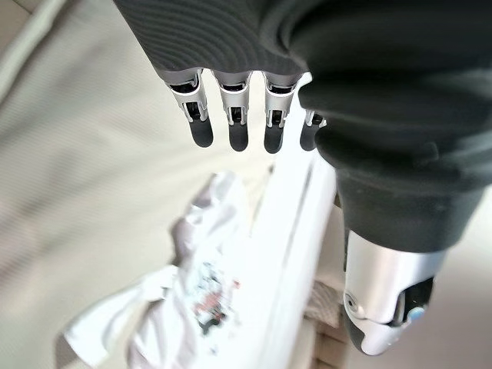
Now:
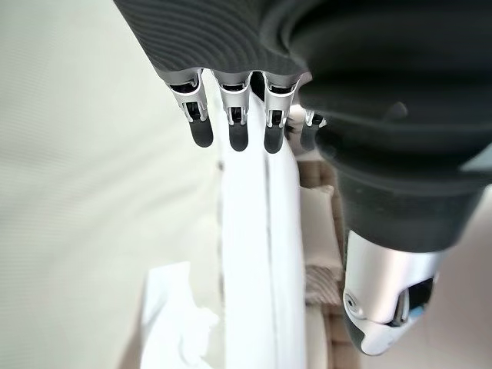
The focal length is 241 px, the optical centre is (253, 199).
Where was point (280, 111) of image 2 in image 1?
on the gripper
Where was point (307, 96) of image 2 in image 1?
on the gripper
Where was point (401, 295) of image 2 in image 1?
on the gripper
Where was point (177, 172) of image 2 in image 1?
[236, 166]
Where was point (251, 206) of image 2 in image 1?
[284, 210]
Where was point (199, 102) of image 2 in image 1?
on the gripper
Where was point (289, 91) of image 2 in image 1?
on the gripper
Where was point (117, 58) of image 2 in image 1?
hidden
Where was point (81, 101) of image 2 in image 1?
hidden
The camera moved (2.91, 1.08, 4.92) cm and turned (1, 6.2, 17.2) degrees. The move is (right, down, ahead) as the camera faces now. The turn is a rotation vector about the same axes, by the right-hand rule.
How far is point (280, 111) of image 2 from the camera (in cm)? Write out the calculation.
Match in image 1: it moves with the camera, so can't triangulate
Depth by eye ≈ 15.2 cm
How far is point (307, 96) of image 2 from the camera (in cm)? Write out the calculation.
Match in image 1: it moves with the camera, so can't triangulate
Depth by eye ≈ 6.4 cm
